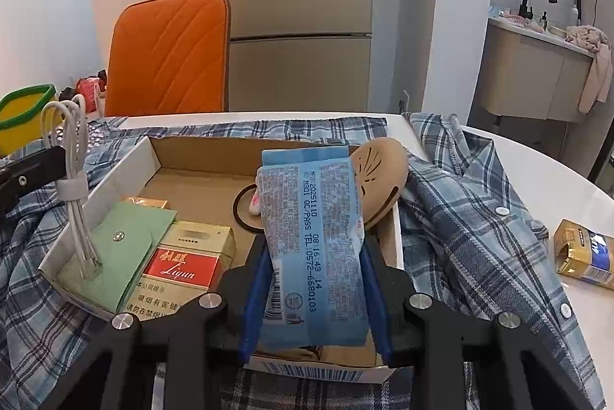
The cardboard box at (x=198, y=154) is the target; the vertical direction the blue tissue pack needs to travel in the image is up.
Taking the cardboard box at (x=198, y=154) as reference, the blue tissue pack appears on the right side in the photo.
Pushing the cardboard box at (x=198, y=154) to the blue tissue pack moves it, in depth from the camera, closer
